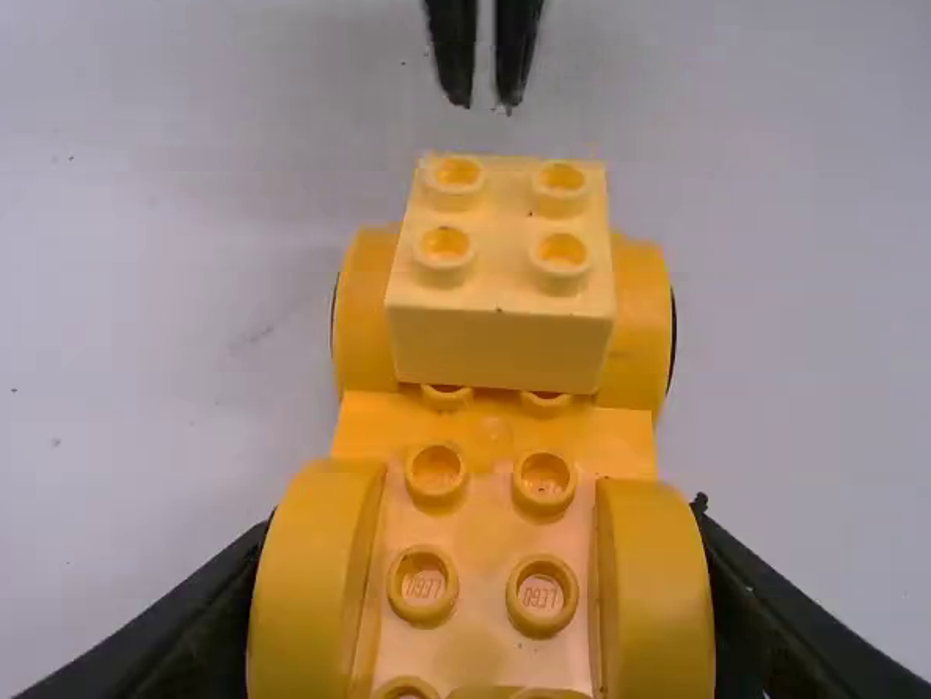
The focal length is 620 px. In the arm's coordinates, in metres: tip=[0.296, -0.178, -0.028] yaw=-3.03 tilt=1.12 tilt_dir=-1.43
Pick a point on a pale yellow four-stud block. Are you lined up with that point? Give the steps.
Pale yellow four-stud block: pixel (501, 351)
Going straight down, the gripper lands at: (479, 550)
Error right in the image ≈ 0.004 m
Error up in the image ≈ 0.022 m
Image right, in the arm's axes = (cos(yaw), sin(yaw)) = (cos(-3.03), sin(-3.03)) = (-0.994, -0.111)
Image up, in the arm's axes = (-sin(yaw), cos(yaw)) = (0.111, -0.994)
Move = error right × image right + error up × image up = 0.004 × (-0.994, -0.111) + 0.022 × (0.111, -0.994) = (-0.002, -0.022) m
New position = tip + move = (0.296, -0.178) + (-0.002, -0.022) = (0.294, -0.200) m
Distance to move = √((-0.002)² + (-0.022)²) = 0.022 m
Lined up (within 0.02 m)? 0.022 ≥ 0.02, so no
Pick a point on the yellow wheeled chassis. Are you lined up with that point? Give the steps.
Yellow wheeled chassis: pixel (322, 588)
Going straight down, the gripper lands at: (479, 550)
Error right in the image ≈ -0.017 m
Error up in the image ≈ -0.011 m
Image right, in the arm's axes = (cos(yaw), sin(yaw)) = (cos(-3.03), sin(-3.03)) = (-0.994, -0.111)
Image up, in the arm's axes = (-sin(yaw), cos(yaw)) = (0.111, -0.994)
Move = error right × image right + error up × image up = -0.017 × (-0.994, -0.111) + (-0.011) × (0.111, -0.994) = (0.016, 0.013) m
New position = tip + move = (0.296, -0.178) + (0.016, 0.013) = (0.312, -0.165) m
Distance to move = √(0.016² + 0.013²) = 0.021 m
Lined up (within 0.02 m)? 0.021 ≥ 0.02, so no
